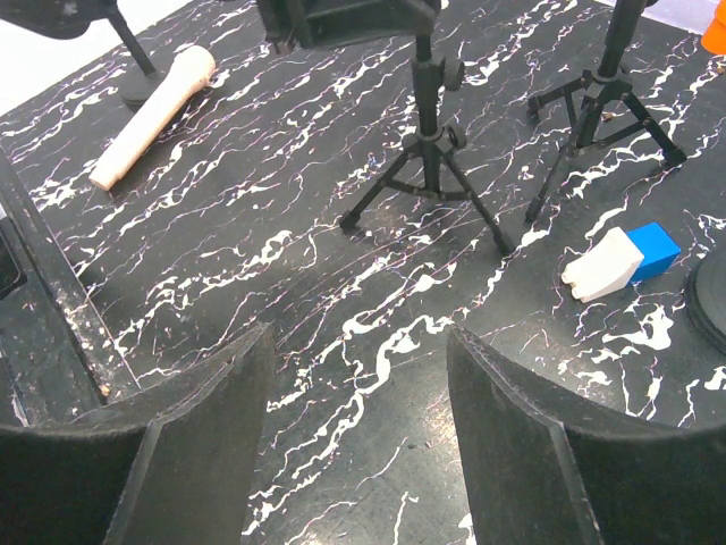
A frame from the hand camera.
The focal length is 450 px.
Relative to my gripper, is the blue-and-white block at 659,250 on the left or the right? Right.
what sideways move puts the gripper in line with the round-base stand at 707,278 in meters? Looks like 0.273 m right.
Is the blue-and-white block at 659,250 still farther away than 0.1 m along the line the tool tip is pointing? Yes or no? yes
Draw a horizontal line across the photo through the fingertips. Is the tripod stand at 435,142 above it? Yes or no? Yes.
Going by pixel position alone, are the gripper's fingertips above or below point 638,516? The gripper's fingertips appear above point 638,516 in the image.
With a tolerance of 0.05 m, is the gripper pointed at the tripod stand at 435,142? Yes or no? no
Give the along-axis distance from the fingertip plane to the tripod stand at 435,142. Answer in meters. The tripod stand at 435,142 is 0.238 m ahead.
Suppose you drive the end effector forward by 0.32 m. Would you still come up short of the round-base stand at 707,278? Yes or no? no
